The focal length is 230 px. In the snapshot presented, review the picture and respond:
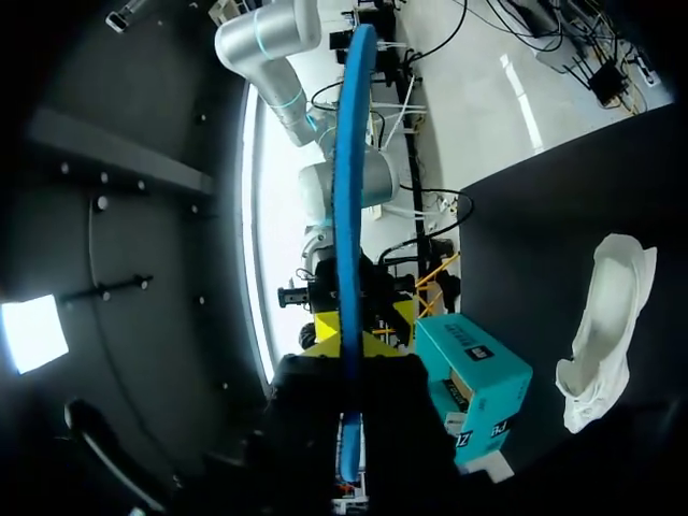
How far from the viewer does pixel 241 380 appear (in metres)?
3.063

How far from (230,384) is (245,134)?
389.9 centimetres

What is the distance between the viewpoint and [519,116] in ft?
3.004

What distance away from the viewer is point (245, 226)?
9.251 feet

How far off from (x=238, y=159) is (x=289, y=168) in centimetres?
78.3

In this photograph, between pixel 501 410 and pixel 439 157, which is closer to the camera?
pixel 501 410

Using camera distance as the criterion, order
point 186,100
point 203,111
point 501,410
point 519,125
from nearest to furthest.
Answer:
point 501,410 → point 519,125 → point 186,100 → point 203,111

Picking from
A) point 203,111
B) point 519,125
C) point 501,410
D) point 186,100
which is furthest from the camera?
point 203,111

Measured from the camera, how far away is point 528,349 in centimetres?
32.7

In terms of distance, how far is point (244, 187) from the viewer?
2.818 meters

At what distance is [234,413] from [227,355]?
1063mm

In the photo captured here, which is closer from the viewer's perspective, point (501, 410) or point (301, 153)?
point (501, 410)

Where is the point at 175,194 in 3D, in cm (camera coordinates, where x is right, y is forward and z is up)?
(-217.0, 215.7, 74.2)

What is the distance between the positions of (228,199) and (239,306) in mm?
1561

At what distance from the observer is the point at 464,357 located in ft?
1.367

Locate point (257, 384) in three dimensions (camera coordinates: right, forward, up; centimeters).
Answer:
(-153.1, 311.1, -219.5)

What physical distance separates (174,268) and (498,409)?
3177mm

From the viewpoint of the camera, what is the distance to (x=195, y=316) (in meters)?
2.507

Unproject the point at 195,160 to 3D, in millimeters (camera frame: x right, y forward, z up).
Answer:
(-2339, 2652, 1408)

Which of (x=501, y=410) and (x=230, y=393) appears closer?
(x=501, y=410)

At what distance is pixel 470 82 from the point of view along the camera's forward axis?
130.0 cm

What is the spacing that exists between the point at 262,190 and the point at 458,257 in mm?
2775

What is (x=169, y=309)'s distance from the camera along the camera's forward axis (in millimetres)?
2036
